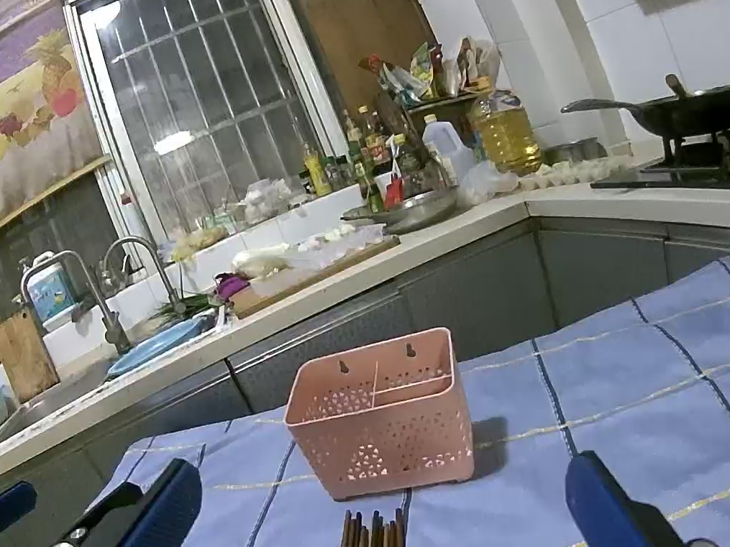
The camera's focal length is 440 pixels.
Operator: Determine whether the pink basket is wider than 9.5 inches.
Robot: no
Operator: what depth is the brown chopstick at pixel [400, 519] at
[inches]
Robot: 15
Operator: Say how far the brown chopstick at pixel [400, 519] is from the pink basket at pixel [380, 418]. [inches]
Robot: 4
